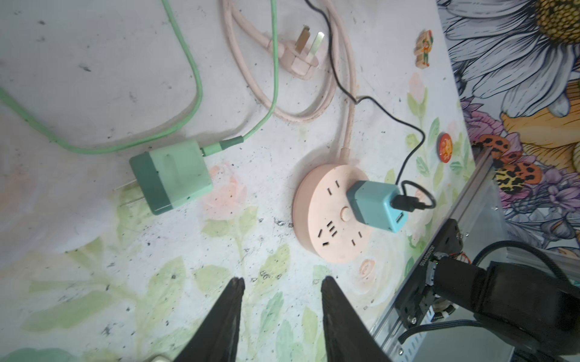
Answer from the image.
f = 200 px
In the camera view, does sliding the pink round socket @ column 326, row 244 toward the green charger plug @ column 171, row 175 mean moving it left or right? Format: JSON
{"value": "left"}
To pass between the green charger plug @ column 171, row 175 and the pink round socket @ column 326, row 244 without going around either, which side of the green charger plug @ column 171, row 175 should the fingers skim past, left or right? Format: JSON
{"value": "right"}
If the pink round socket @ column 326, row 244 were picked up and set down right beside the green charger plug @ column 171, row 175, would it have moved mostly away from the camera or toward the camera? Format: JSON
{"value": "toward the camera"}
